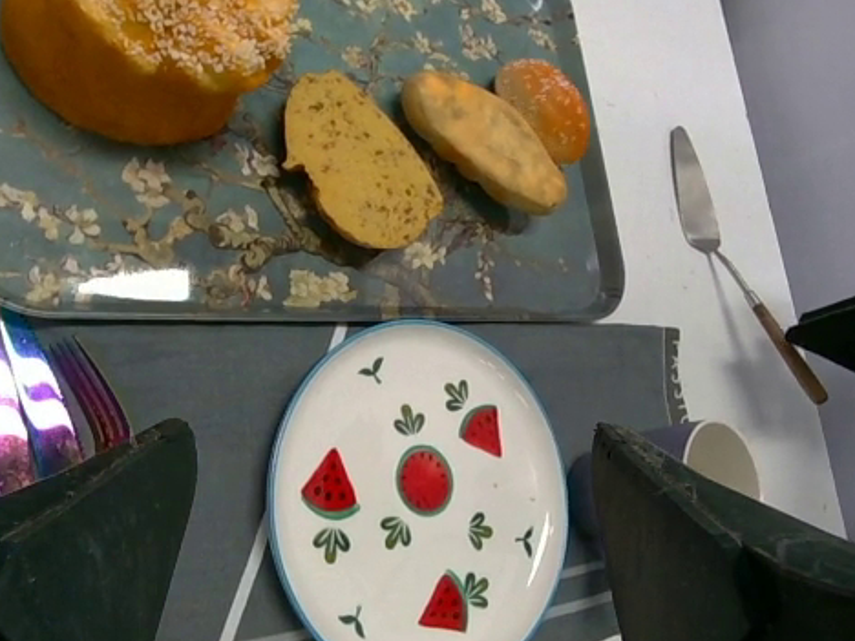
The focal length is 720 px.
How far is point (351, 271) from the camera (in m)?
0.422
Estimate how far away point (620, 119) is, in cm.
62.6
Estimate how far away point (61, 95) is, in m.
0.325
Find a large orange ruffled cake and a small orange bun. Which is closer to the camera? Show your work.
Large orange ruffled cake: at (147, 13), depth ≈ 28.9 cm
Small orange bun: at (545, 106), depth ≈ 49.4 cm
Depths: 28.9 < 49.4
Closer to the camera: large orange ruffled cake
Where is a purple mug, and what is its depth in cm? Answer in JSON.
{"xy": [722, 457], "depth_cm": 45.1}
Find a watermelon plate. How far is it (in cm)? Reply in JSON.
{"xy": [393, 598], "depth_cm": 38.7}
